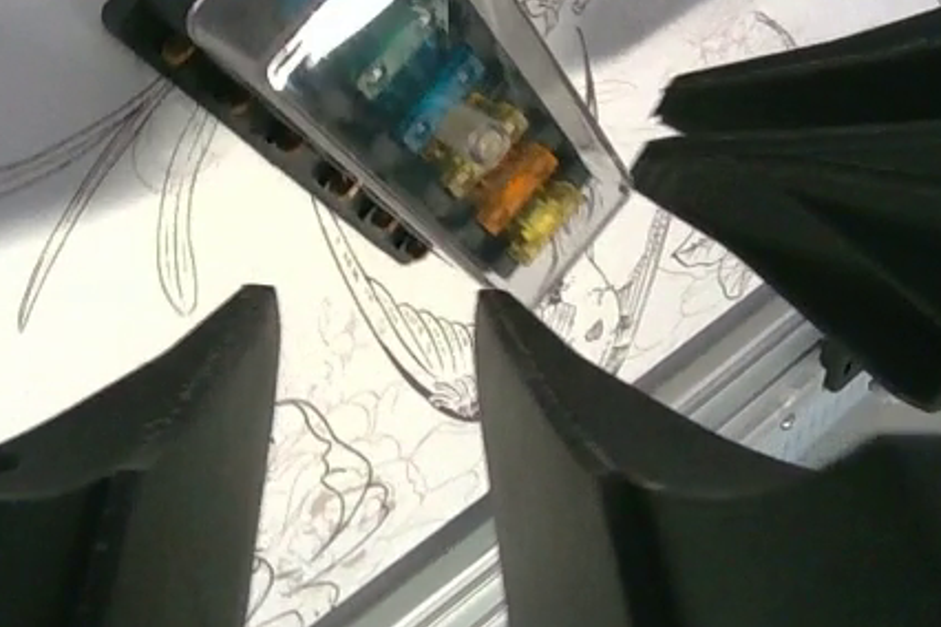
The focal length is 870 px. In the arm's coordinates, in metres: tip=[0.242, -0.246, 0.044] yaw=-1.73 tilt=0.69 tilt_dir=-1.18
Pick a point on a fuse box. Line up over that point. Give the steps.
Fuse box: at (383, 73)
Where the gripper would land: (243, 208)
Gap right in the image ≈ 0.009 m
Gap up in the image ≈ 0.039 m
Image right, in the arm's axes = (cos(yaw), sin(yaw)) = (cos(-1.73), sin(-1.73)) = (-0.159, -0.987)
Image up, in the arm's axes = (-sin(yaw), cos(yaw)) = (0.987, -0.159)
Move = gap right × image right + gap up × image up = 0.009 × (-0.159, -0.987) + 0.039 × (0.987, -0.159) = (0.037, -0.015) m
Target = tip + move = (0.242, -0.246) + (0.037, -0.015) = (0.279, -0.261) m
Distance to move = √(0.037² + (-0.015)²) = 0.040 m
Lined up before the move (within 0.02 m)? 0.040 ≥ 0.02, so no
